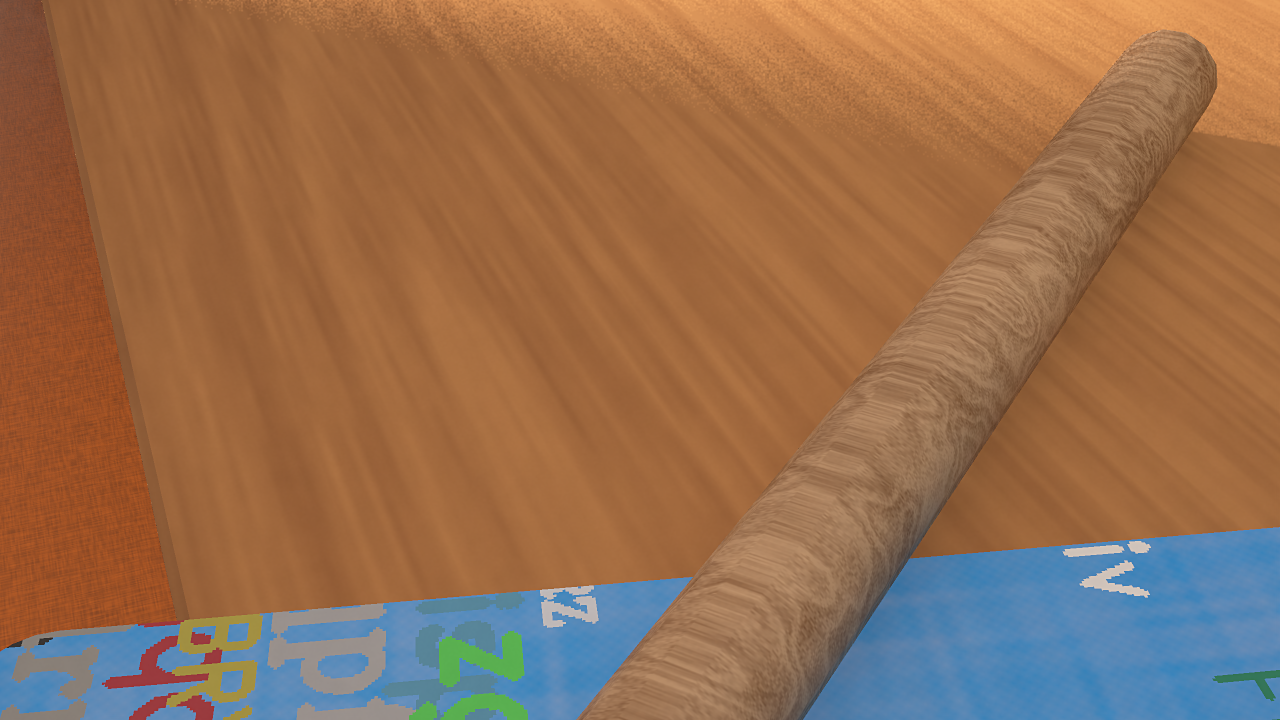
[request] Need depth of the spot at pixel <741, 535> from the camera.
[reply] 245 millimetres
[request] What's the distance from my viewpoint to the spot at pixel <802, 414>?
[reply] 314 millimetres
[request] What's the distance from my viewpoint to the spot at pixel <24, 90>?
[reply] 2406 millimetres
